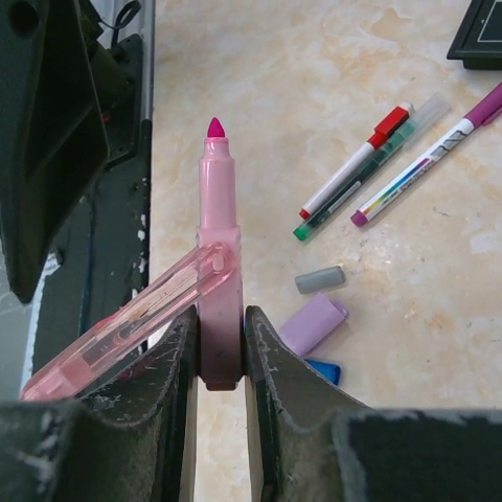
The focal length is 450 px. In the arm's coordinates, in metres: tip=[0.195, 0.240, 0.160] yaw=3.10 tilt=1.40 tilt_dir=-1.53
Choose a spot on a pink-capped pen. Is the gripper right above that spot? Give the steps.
Pink-capped pen: at (220, 305)
Where the gripper would land: (225, 316)
Offset right in the picture ≈ 0.009 m
Offset up in the picture ≈ -0.006 m (measured parallel to the ground, though from here the point appears above the landing spot)
Picture right, in the arm's axes = (cos(yaw), sin(yaw)) = (cos(3.10), sin(3.10)) = (-0.999, 0.042)
Picture up, in the arm's axes = (-sin(yaw), cos(yaw)) = (-0.042, -0.999)
Move = offset right × picture right + offset up × picture up = 0.009 × (-0.999, 0.042) + (-0.006) × (-0.042, -0.999) = (-0.009, 0.006) m
New position = tip + move = (0.195, 0.240) + (-0.009, 0.006) = (0.186, 0.246) m
Length of the move = √((-0.009)² + 0.006²) = 0.011 m
Lined up (within 0.02 m)? 0.011 < 0.02, so yes
